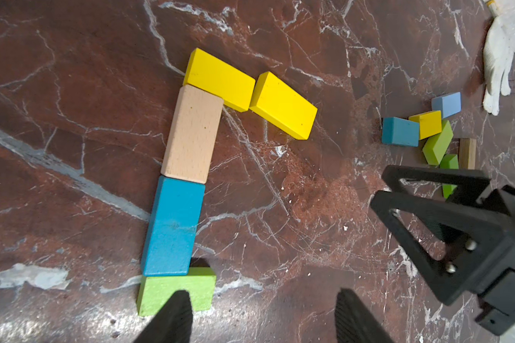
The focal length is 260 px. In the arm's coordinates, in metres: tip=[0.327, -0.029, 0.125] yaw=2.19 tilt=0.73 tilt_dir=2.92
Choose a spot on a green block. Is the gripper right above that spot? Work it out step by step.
Green block: pixel (160, 288)
Going straight down, the gripper lands at: (183, 234)
Error right in the image ≈ -0.015 m
Error up in the image ≈ -0.033 m
Image right, in the arm's axes = (cos(yaw), sin(yaw)) = (cos(2.19), sin(2.19)) = (-0.580, 0.814)
Image up, in the arm's axes = (-sin(yaw), cos(yaw)) = (-0.814, -0.580)
Move = error right × image right + error up × image up = -0.015 × (-0.580, 0.814) + (-0.033) × (-0.814, -0.580) = (0.036, 0.007) m
New position = tip + move = (0.327, -0.029) + (0.036, 0.007) = (0.363, -0.022) m
Length of the move = √(0.036² + 0.007²) = 0.037 m
Lined up (within 0.02 m)? 0.037 ≥ 0.02, so no
